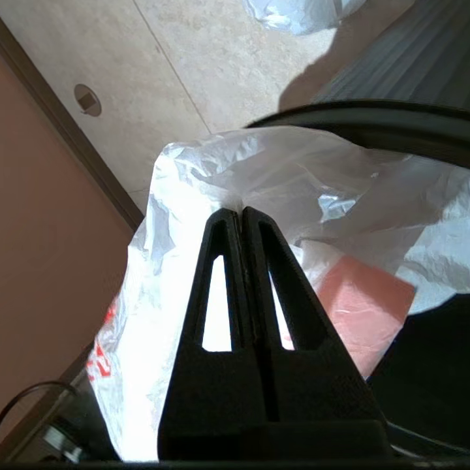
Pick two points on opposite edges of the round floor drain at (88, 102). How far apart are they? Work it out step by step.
Physical size: about 5.4 cm
Endpoints: (80, 84), (94, 115)
Size in the image = sqrt((94 - 80)^2 + (115 - 84)^2) = 34 px
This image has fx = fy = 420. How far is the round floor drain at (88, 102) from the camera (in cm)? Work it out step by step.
Depth = focal length * physical size / size in the image = 420 * 5.4 / 34 = 66.7 cm
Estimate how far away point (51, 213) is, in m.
0.77
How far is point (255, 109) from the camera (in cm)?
51.5
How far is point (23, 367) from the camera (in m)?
0.76
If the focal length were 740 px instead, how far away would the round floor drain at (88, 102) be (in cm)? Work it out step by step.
Depth = focal length * physical size / size in the image = 740 * 5.4 / 34 = 117.5 cm
